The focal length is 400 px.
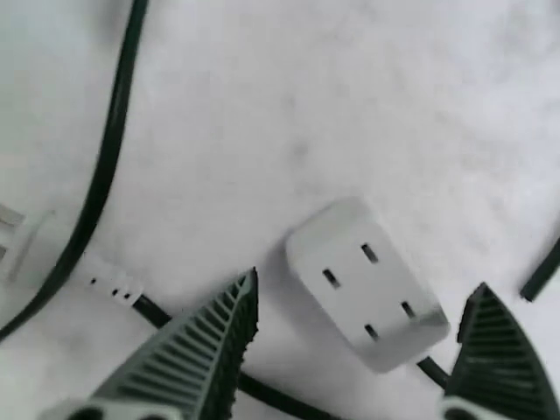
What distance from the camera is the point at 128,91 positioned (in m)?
0.100

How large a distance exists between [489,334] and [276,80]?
0.079 metres

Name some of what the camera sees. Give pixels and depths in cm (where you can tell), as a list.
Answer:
- dark cord (106, 157)
- white outlet socket (363, 293): 11.8 cm

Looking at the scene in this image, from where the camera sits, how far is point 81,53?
9.7 centimetres

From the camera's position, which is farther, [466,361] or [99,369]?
[99,369]

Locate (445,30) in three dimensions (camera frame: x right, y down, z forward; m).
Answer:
(0.043, -0.043, 0.098)

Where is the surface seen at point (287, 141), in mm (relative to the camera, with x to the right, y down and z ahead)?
(4, -17, 107)

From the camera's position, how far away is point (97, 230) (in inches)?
4.47

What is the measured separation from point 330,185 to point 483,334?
0.170 feet

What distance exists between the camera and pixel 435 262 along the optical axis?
0.120m

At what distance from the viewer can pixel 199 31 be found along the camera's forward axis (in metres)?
0.095

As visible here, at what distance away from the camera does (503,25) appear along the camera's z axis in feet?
0.320

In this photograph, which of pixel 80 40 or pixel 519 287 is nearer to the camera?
pixel 80 40

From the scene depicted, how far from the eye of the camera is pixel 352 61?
0.101 metres

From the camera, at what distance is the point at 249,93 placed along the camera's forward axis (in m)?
0.101

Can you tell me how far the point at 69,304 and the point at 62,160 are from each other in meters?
0.046

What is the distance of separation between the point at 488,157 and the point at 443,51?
0.104 feet
